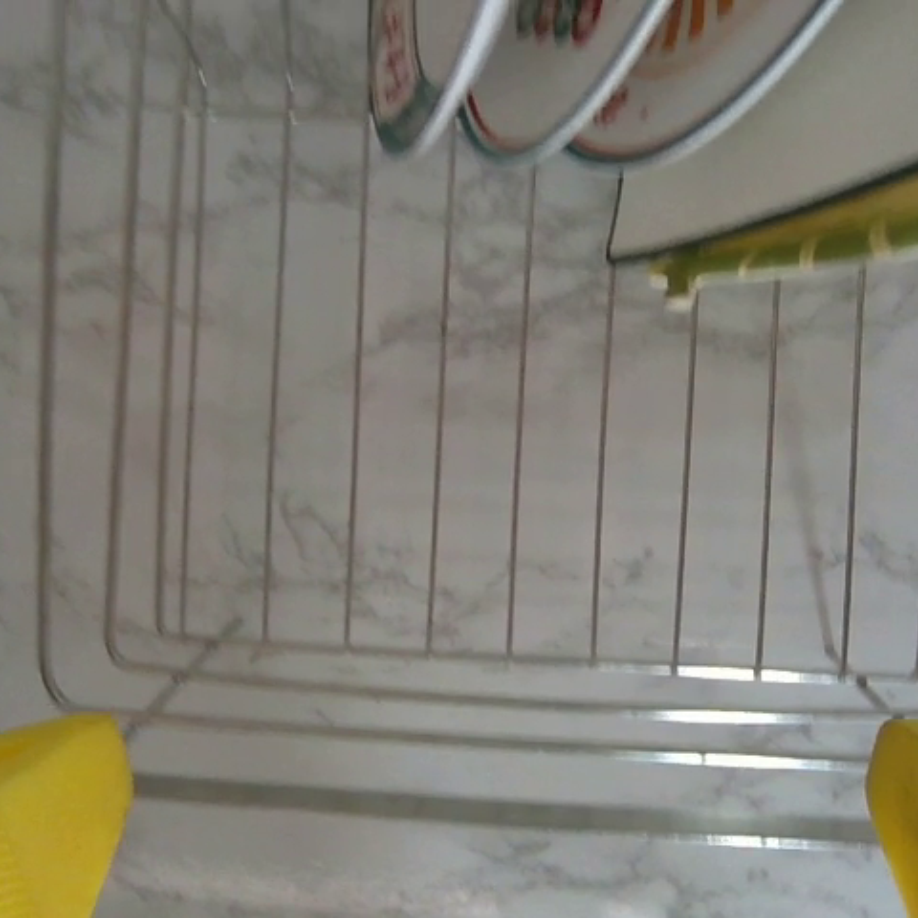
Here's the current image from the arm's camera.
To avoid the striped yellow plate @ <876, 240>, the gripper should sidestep left.
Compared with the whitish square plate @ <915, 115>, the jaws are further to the left in the image.
